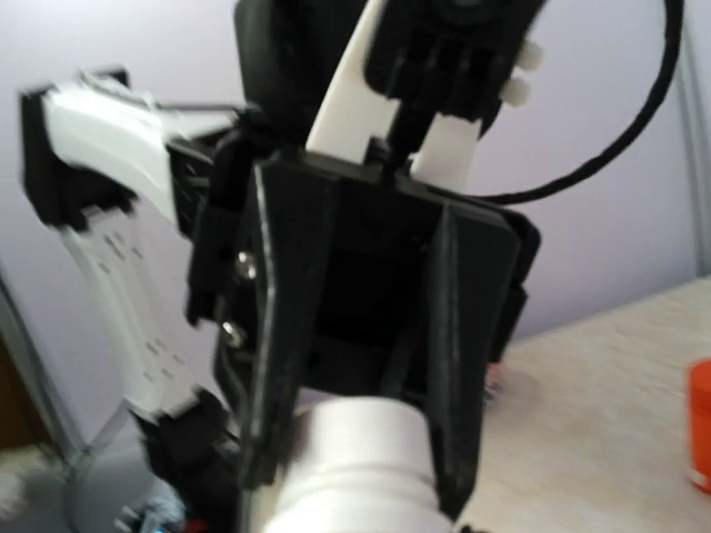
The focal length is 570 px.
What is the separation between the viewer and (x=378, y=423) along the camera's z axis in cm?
9.3

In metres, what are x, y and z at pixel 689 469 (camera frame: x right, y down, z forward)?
(0.292, 0.174, 0.428)

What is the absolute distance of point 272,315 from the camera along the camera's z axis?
0.11 m

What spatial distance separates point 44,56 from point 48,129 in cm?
34.2

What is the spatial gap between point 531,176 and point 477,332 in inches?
27.44

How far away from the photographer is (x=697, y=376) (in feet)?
1.33

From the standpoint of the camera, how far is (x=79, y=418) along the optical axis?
778 millimetres

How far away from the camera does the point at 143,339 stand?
0.49 metres

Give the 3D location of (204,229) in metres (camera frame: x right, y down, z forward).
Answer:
(-0.043, -0.011, 0.167)

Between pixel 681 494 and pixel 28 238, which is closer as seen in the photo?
pixel 681 494

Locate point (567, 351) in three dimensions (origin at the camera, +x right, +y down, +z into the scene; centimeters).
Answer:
(28.4, 11.0, 70.8)

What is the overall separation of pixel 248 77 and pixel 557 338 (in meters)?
0.63

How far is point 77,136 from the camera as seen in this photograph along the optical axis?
14.59 inches

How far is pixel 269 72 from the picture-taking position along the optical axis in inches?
8.78

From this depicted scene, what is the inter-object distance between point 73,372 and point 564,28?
0.84 metres

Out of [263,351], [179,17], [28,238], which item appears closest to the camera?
[263,351]

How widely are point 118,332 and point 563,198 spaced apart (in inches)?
24.00

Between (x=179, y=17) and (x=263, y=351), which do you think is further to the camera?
(x=179, y=17)

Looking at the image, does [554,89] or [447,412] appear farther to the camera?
[554,89]

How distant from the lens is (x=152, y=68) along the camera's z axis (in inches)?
26.37

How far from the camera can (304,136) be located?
228 mm

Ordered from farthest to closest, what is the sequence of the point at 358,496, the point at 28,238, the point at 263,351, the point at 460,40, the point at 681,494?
the point at 28,238 → the point at 681,494 → the point at 460,40 → the point at 263,351 → the point at 358,496

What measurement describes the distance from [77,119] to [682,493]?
56.4 centimetres
